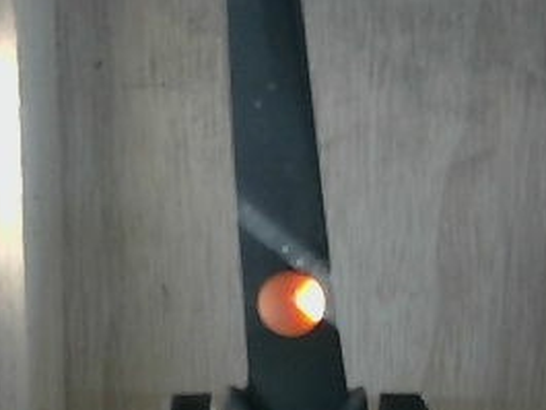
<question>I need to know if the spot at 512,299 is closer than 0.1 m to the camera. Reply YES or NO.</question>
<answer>NO.</answer>
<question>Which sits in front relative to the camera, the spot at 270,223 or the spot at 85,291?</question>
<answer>The spot at 270,223.</answer>
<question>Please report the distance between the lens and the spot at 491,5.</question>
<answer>0.246 m.</answer>
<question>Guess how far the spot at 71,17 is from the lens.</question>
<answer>0.249 m.</answer>
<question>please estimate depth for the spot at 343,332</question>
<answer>0.258 m.</answer>
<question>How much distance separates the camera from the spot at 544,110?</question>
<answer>0.249 m.</answer>
